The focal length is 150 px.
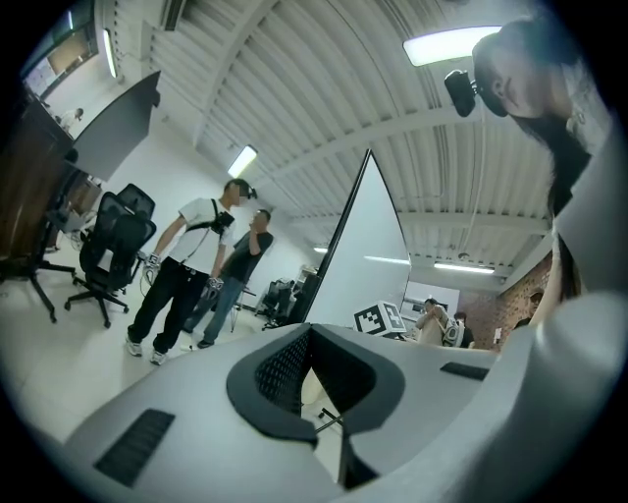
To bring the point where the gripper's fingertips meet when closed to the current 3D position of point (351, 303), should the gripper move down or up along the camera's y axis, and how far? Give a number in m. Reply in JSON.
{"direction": "down", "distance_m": 0.136}

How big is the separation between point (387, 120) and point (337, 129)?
64.9 cm

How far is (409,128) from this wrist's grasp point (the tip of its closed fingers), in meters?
1.796

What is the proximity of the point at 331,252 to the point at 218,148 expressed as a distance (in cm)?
356.9

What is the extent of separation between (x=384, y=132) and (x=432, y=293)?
4.270m

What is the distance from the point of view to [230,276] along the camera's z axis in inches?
58.91

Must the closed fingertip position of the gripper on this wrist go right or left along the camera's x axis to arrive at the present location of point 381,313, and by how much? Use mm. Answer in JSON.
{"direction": "right", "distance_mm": 112}

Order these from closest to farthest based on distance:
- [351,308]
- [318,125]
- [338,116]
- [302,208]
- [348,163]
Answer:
[351,308], [338,116], [318,125], [348,163], [302,208]

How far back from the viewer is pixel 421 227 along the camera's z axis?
255.5 cm

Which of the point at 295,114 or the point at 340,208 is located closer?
the point at 295,114

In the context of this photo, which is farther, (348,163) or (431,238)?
(431,238)

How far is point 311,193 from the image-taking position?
10.488 ft

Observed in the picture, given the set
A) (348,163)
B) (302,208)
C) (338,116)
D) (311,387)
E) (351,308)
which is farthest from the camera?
(302,208)

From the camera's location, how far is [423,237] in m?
2.782

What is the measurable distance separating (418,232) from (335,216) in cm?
195.8

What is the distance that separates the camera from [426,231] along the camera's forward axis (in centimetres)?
256.7

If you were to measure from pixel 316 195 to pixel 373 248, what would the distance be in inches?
114.05

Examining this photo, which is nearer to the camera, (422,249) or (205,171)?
(205,171)

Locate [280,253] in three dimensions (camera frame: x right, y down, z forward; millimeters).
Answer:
(-1044, 112, 4490)

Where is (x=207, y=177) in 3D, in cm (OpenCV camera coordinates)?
(-241.9, -166.2, 274.2)

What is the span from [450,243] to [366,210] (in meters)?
3.300

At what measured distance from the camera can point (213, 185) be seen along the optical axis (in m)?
2.874

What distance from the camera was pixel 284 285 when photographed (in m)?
4.046

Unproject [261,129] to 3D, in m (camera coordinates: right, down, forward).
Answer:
(-0.835, -1.930, 1.897)

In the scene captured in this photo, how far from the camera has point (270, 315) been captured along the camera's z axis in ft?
12.516

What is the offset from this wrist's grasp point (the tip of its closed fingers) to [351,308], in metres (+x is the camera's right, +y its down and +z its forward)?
(0.130, 0.161, 0.401)

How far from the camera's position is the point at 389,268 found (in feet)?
2.558
